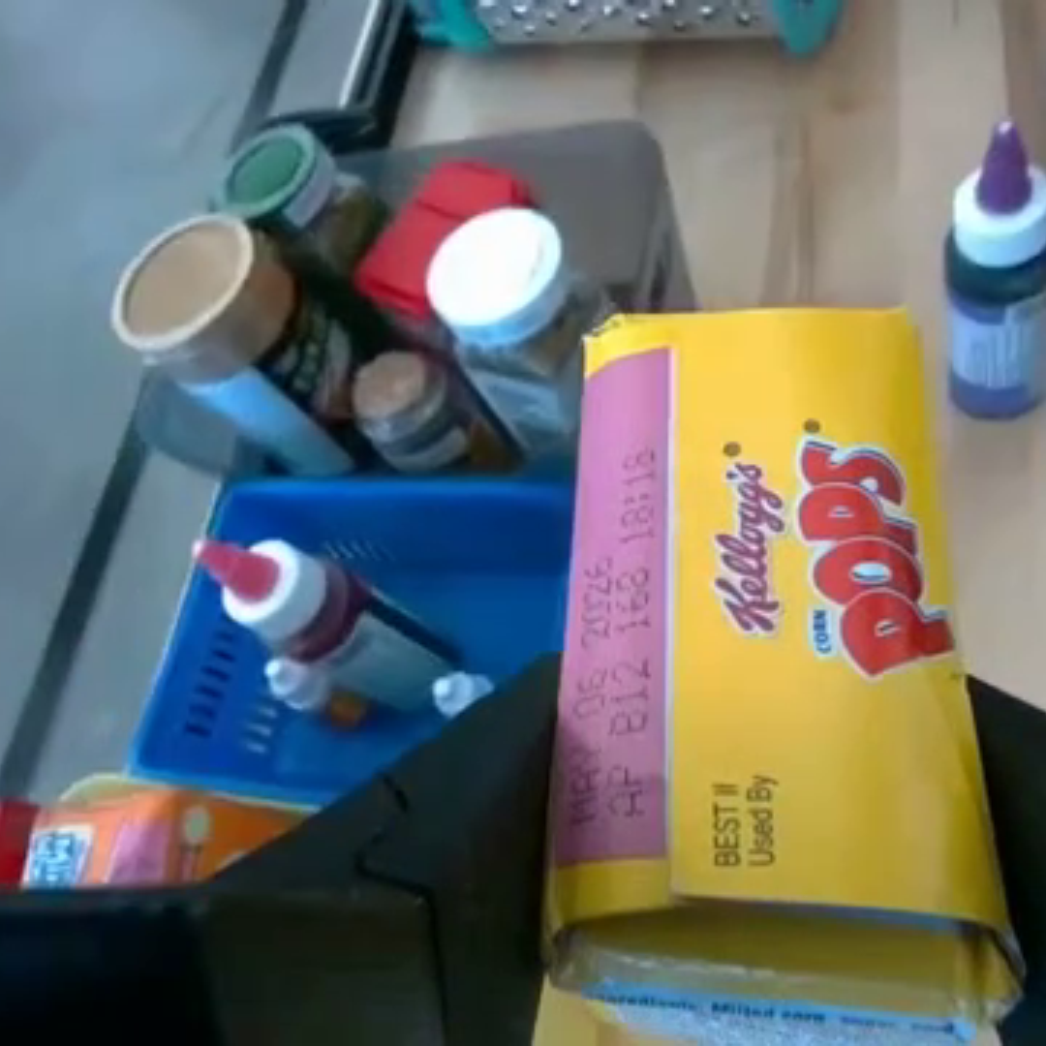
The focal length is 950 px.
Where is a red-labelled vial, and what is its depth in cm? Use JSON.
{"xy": [318, 614], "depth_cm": 28.8}
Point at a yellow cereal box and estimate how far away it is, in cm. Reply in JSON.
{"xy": [777, 896], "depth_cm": 7.4}
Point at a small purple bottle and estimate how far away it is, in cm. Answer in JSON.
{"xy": [1003, 248], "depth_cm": 26.7}
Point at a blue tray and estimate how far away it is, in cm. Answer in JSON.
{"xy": [454, 541], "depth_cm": 35.9}
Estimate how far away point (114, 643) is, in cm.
153.5
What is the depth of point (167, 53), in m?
2.251
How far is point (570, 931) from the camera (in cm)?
8.1
